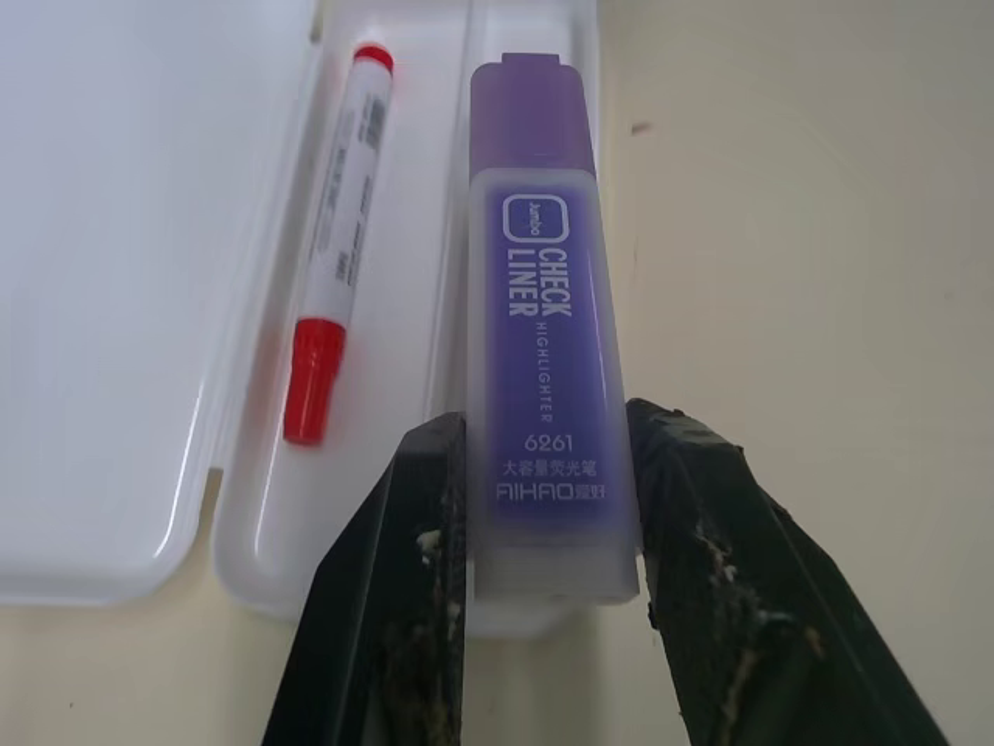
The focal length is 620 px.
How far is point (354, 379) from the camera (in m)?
0.17
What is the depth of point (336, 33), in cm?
20.2
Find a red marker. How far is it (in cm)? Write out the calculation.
Pixel: (334, 249)
Endpoints: (314, 240), (361, 250)
Size in pixels = √((361 − 314)² + (250 − 240)²) = 48 px
Real size ≈ 1.3 cm
Depth = focal length × real size / size in pixels = 620 × 1.3 / 48 = 16.8 cm
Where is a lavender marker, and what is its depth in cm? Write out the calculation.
Pixel: (544, 356)
Endpoints: (467, 344), (615, 343)
Size in pixels = √((615 − 467)² + (344 − 343)²) = 148 px
Real size ≈ 2.3 cm
Depth = focal length × real size / size in pixels = 620 × 2.3 / 148 = 9.6 cm
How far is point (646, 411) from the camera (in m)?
0.09
